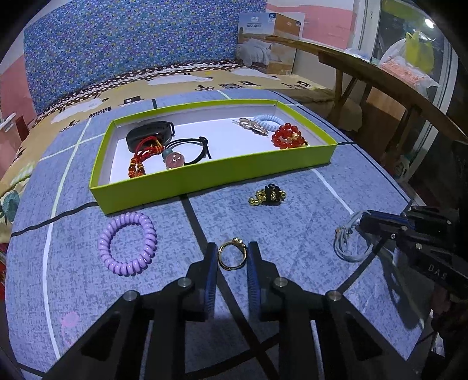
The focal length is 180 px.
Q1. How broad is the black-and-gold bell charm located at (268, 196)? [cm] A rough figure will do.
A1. 2 centimetres

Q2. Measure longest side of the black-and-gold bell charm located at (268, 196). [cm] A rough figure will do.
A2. 3 centimetres

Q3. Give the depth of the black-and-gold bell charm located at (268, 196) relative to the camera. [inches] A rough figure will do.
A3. 6 inches

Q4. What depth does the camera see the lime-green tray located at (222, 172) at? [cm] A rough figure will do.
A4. 16 centimetres

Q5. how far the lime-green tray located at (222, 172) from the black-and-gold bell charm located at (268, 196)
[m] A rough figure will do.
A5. 0.05 metres

